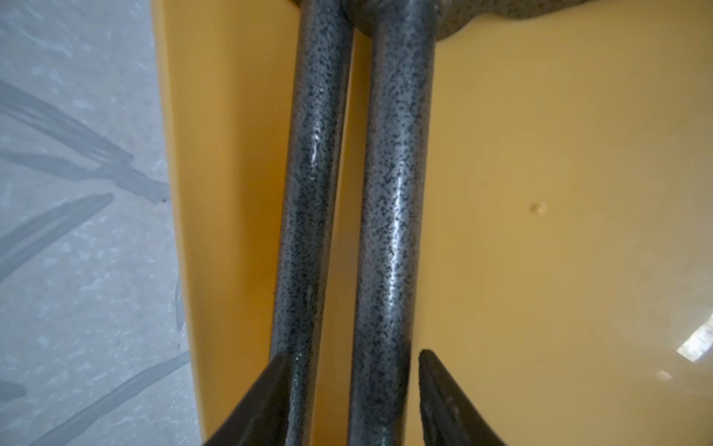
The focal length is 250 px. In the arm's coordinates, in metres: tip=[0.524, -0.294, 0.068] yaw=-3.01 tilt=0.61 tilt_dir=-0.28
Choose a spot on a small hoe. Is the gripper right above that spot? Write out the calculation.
Small hoe: pixel (388, 194)
Going straight down, the gripper lands at: (355, 363)
Offset right in the image: about 0.011 m
Offset up in the image: about 0.061 m
Image right, in the arm's axes = (cos(yaw), sin(yaw)) = (cos(-3.01), sin(-3.01)) = (-0.991, -0.131)
Image up, in the arm's axes = (-sin(yaw), cos(yaw)) = (0.131, -0.991)
Move = offset right * image right + offset up * image up = 0.011 * (-0.991, -0.131) + 0.061 * (0.131, -0.991) = (-0.003, -0.062) m
Target = tip + move = (0.524, -0.294) + (-0.003, -0.062) = (0.521, -0.356) m
Distance to move = sqrt((-0.003)^2 + (-0.062)^2) = 0.062 m
Lined up (within 0.02 m)? 0.062 >= 0.02, so no
